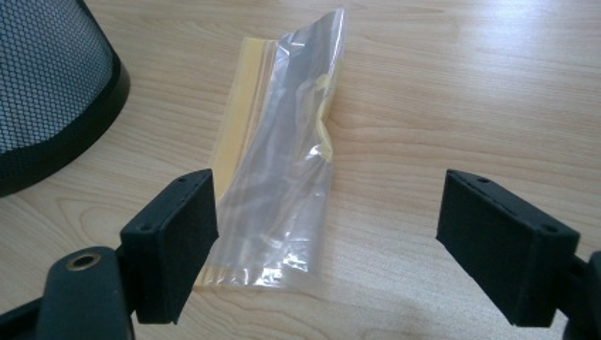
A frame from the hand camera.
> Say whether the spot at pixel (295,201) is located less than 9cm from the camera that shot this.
no
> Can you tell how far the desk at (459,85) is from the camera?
22.0cm
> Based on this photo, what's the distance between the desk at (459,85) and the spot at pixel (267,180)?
15.4cm
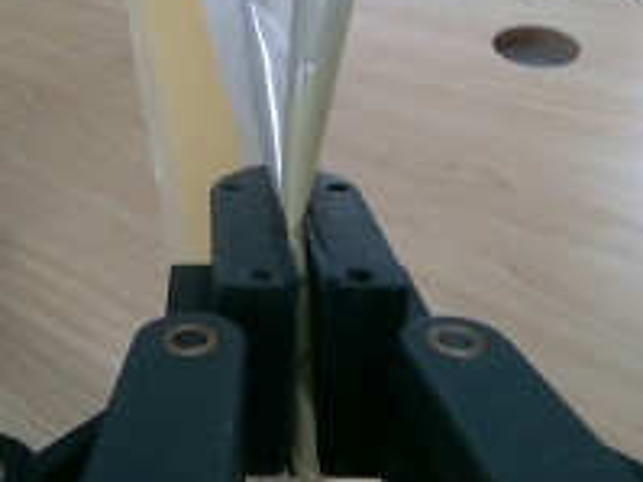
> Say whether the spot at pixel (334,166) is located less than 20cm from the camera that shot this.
no
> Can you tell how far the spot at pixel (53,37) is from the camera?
45.7cm
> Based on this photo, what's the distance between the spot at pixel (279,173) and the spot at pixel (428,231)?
22.8cm
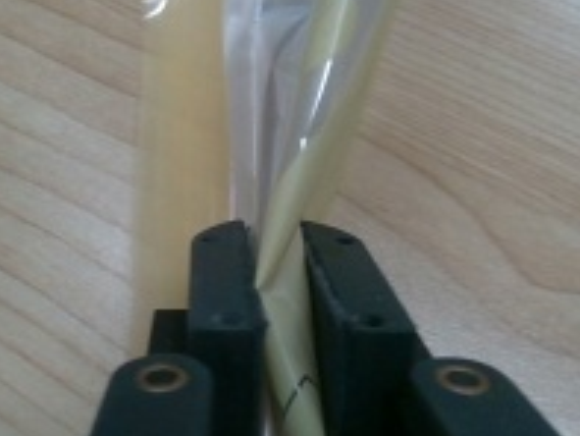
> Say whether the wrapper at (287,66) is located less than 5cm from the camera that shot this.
no
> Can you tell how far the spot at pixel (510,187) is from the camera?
13.0cm
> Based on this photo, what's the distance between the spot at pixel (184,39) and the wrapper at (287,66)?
2.6cm
